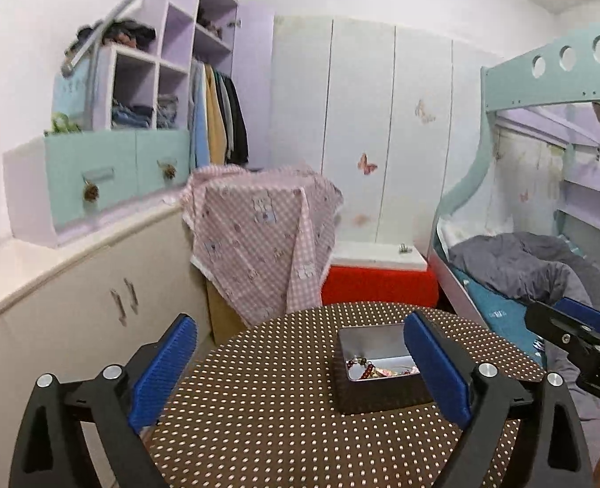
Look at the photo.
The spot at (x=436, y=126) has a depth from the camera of 1.40 metres.
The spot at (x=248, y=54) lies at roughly 1.33 metres from the camera.
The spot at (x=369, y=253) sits 1.54 metres from the camera.
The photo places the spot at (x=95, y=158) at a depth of 0.59 metres.
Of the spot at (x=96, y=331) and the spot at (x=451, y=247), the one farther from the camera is the spot at (x=451, y=247).
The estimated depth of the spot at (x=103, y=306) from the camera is 0.57 metres.
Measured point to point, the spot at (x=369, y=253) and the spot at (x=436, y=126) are 0.88 metres apart.
